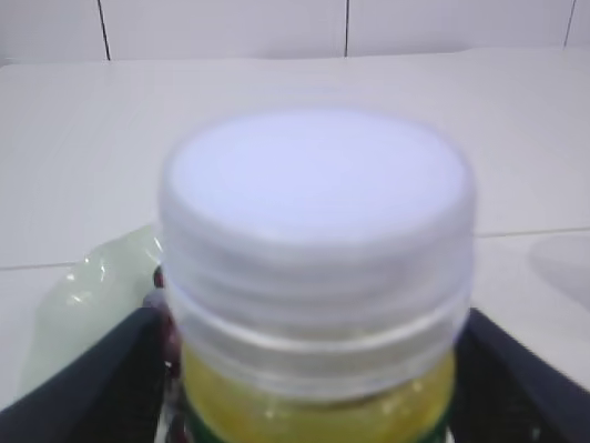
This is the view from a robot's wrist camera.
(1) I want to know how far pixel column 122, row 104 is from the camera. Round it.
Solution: 71cm.
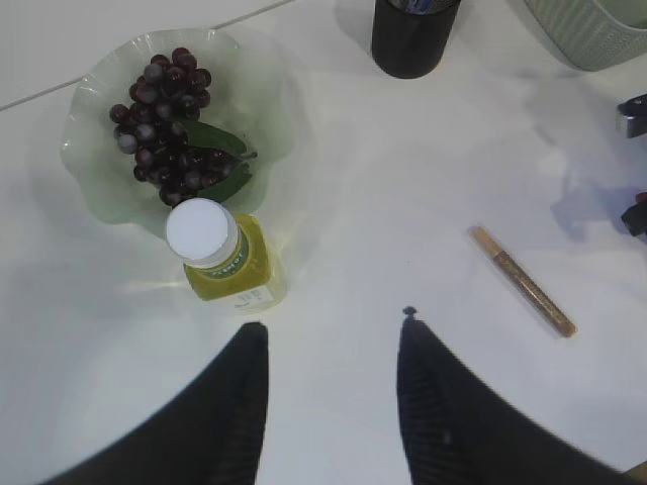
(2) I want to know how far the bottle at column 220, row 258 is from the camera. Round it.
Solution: 30cm.
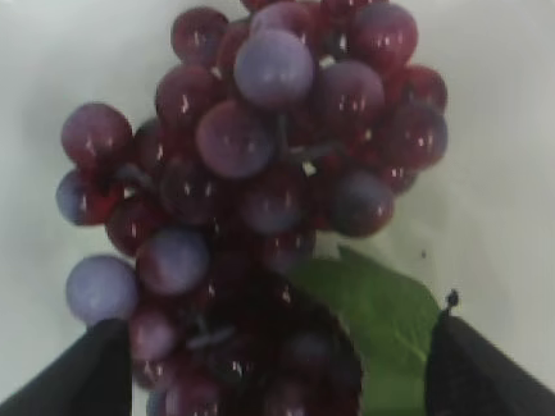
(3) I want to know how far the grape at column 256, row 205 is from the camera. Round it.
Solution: 15cm.
